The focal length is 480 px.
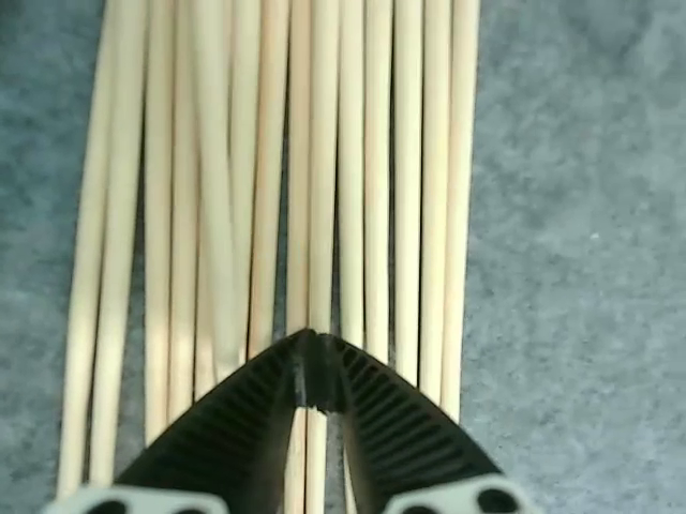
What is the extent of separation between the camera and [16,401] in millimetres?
139

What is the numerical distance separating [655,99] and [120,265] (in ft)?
0.496

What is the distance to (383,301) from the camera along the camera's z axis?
0.136 m

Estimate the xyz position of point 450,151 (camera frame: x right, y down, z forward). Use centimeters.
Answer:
(2.5, -2.9, 13.0)

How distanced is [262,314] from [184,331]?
0.020 meters

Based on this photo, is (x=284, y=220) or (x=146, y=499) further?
(x=284, y=220)

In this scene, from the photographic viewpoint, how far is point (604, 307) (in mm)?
146

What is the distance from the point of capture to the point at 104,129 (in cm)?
12.1

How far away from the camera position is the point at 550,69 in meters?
0.129

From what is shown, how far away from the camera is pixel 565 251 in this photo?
5.55 inches

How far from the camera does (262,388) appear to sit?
0.348 ft

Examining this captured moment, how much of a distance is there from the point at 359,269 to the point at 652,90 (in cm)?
9.4

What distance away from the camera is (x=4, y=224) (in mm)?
128

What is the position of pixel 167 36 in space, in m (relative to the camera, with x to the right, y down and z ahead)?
(-0.045, -0.053, 0.117)

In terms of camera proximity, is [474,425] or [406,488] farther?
[474,425]

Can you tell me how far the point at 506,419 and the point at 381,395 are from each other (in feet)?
0.222

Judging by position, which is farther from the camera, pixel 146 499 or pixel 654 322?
pixel 654 322

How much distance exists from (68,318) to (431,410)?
0.103 m

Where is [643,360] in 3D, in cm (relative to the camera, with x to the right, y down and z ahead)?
(8.9, 3.2, 15.1)

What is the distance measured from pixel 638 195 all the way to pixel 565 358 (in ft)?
0.172

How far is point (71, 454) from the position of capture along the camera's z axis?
13.7 centimetres
